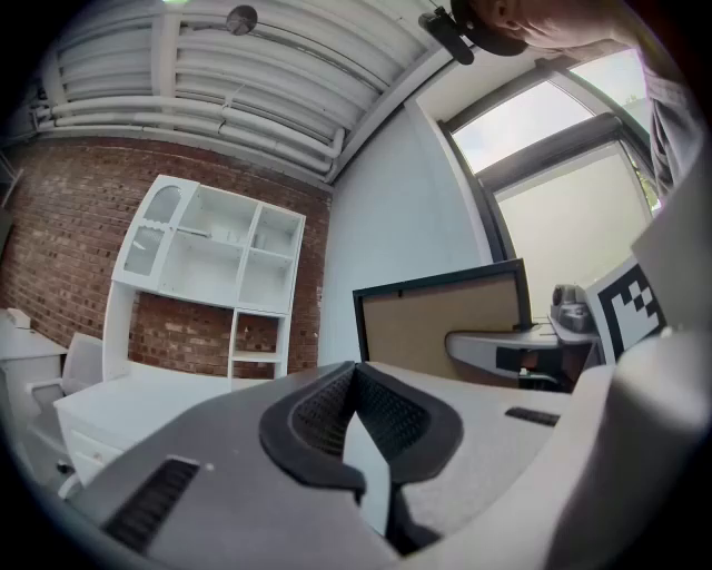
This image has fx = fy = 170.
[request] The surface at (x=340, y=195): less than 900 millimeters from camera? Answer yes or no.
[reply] No.
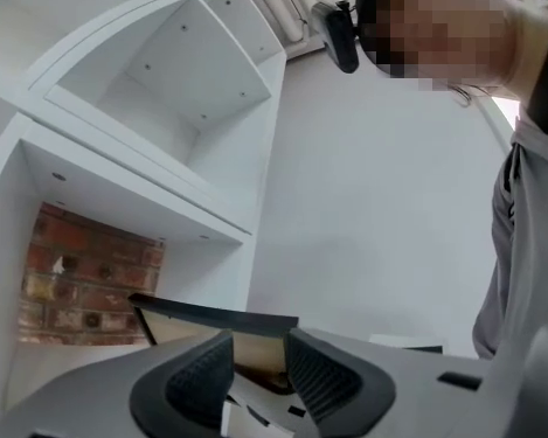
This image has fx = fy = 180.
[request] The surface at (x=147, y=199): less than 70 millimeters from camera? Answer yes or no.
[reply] No.
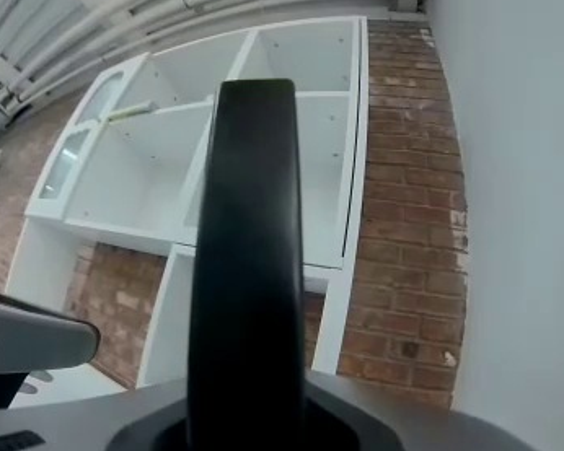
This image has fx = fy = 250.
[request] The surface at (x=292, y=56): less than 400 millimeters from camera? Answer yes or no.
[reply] No.
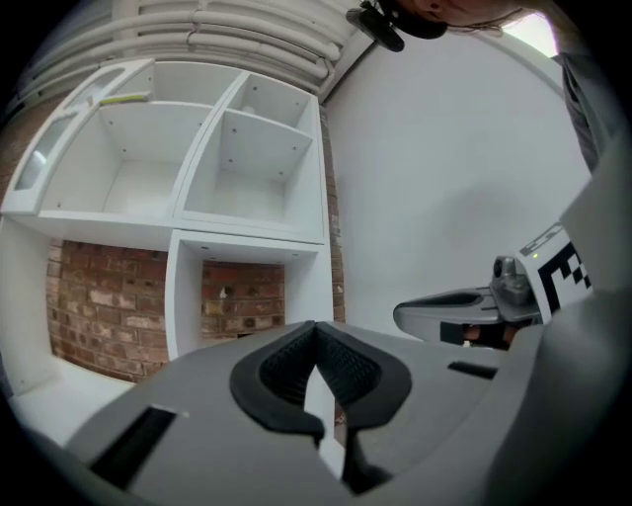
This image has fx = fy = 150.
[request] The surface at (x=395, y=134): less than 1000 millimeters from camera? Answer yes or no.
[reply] Yes.
